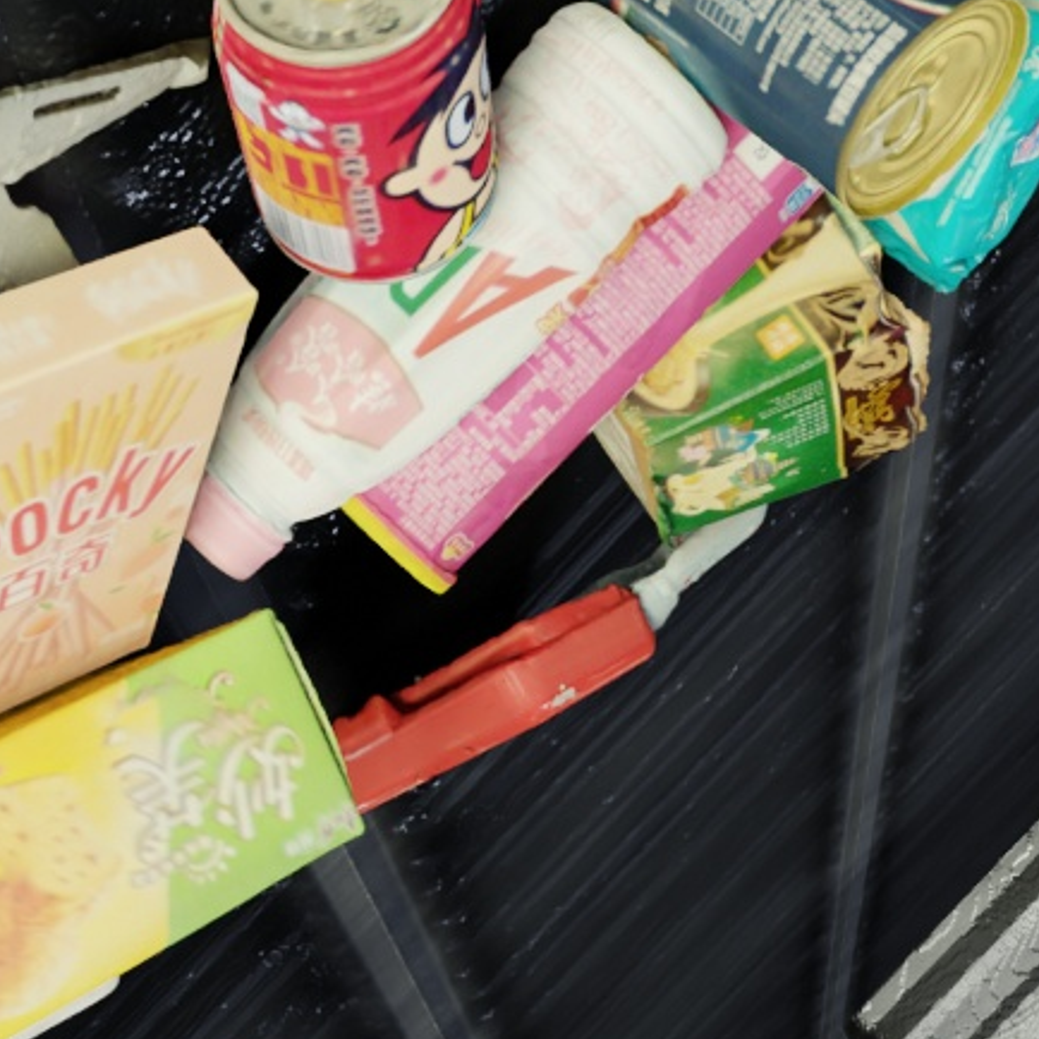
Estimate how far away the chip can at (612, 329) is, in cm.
71.8
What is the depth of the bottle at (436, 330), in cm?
65.6
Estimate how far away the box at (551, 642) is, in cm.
85.6
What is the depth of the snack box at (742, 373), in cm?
78.7
